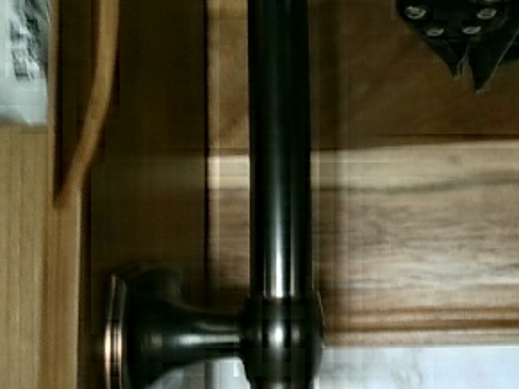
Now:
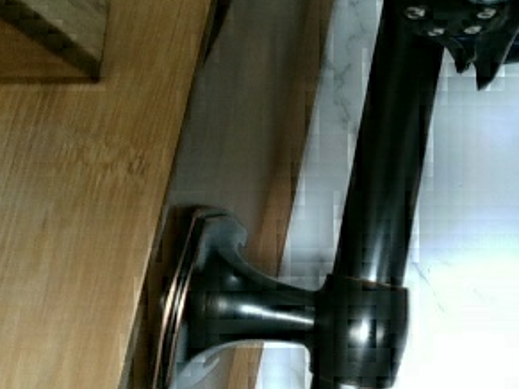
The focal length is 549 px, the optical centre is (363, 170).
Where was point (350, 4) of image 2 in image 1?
out of view
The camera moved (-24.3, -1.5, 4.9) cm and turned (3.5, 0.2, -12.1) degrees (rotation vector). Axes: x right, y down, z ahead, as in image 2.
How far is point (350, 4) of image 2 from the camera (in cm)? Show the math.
Same point in image 1: out of view, so can't triangulate
Depth by eye ≈ 25.3 cm
